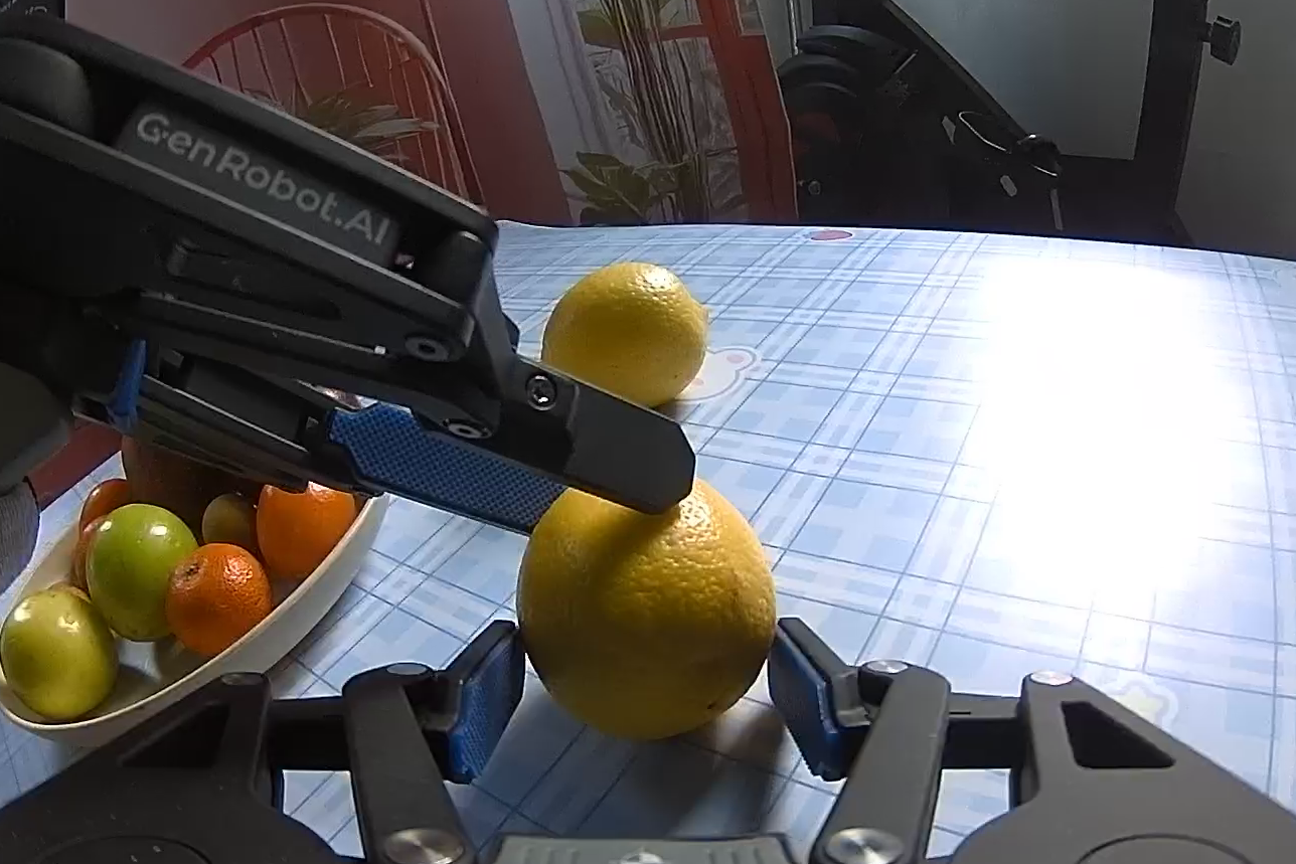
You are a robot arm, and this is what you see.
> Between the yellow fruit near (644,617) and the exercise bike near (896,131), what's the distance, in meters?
1.095 m
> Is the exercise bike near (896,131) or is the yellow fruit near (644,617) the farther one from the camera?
the exercise bike
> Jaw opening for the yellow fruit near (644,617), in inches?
1.8 in
